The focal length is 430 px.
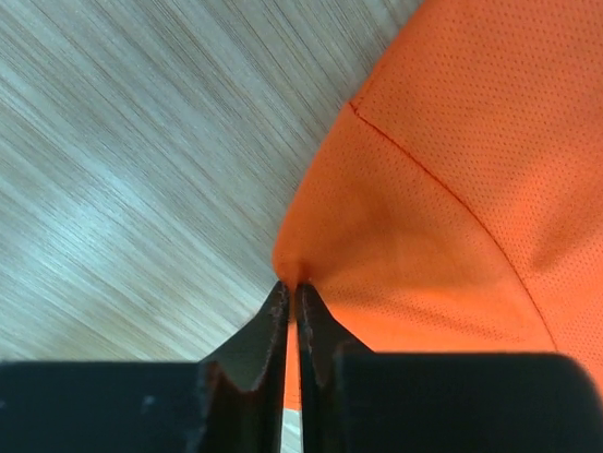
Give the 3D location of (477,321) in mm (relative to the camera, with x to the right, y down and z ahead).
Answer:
(64, 35, 154)

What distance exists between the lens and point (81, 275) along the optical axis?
0.498 feet

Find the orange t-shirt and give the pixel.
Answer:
(478,162)

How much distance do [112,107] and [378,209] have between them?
0.078m

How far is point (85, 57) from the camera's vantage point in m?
0.104

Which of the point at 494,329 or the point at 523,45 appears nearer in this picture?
the point at 523,45

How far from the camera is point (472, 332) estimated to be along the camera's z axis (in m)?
0.158

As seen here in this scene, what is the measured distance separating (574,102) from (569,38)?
16 mm

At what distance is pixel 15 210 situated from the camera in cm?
13.5

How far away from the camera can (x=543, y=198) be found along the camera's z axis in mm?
122

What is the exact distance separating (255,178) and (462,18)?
0.065 m

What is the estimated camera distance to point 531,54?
9.9 centimetres

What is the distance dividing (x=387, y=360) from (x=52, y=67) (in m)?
0.111

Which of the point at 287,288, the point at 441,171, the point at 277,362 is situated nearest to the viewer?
the point at 277,362

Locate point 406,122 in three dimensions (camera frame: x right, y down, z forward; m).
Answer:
(0.027, -0.027, 0.112)

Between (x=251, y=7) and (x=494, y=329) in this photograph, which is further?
(x=494, y=329)

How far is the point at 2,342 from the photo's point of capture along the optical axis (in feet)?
0.590

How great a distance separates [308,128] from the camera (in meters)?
0.113
